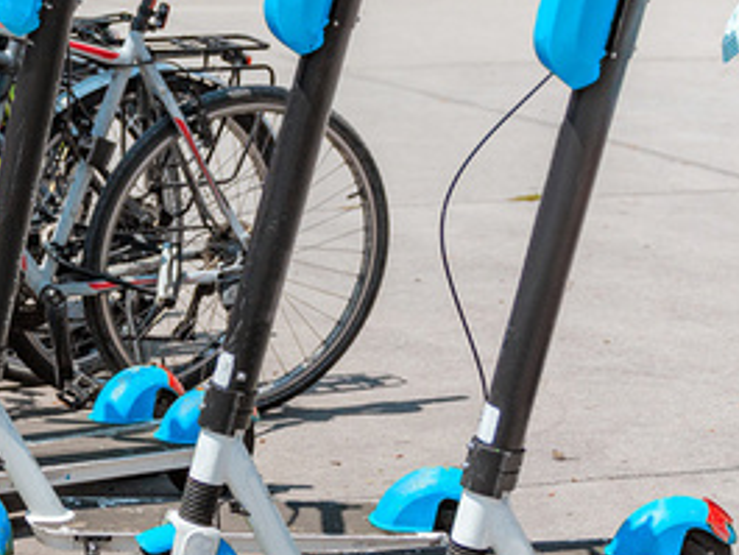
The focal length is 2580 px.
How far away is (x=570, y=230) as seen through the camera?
390 centimetres

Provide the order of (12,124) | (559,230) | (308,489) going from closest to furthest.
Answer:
(559,230) → (12,124) → (308,489)

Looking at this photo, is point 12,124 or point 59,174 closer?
point 12,124

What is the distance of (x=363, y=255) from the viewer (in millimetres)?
6322

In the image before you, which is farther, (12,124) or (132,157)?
(132,157)

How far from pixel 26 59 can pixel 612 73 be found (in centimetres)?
122

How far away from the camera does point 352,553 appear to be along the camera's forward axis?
461cm

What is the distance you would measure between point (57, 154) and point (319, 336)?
1.03 metres

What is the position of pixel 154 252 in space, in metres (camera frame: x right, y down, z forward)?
(-0.51, -0.06, 6.10)

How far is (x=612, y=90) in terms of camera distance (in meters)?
3.89

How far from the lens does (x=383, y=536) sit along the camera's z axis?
15.3 feet

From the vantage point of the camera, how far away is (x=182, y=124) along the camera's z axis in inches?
237

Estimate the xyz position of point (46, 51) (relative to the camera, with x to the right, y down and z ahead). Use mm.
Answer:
(-577, -402, 4584)

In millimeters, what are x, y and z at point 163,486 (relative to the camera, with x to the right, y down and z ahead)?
(-411, 416, 5166)

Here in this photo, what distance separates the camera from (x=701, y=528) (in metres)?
4.54

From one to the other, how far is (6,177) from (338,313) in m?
2.40

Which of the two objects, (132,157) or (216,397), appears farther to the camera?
(132,157)

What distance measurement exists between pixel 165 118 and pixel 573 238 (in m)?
2.30

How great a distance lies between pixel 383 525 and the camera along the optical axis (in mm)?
4390

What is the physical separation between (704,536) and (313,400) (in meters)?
1.91

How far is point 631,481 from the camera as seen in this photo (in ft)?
18.2

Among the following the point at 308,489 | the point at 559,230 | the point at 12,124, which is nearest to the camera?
the point at 559,230

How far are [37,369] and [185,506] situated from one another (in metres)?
1.99
